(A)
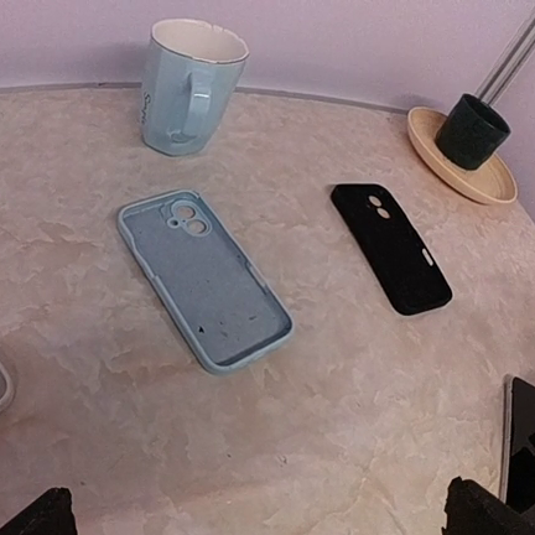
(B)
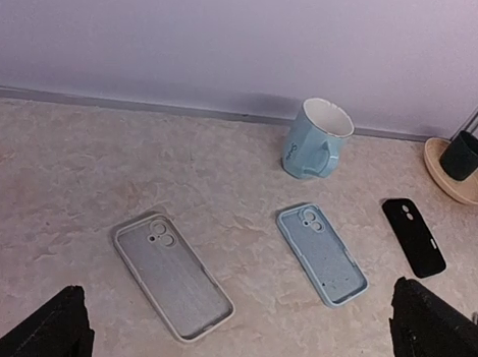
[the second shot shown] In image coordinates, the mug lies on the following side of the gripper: right.
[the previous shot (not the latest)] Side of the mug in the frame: left.
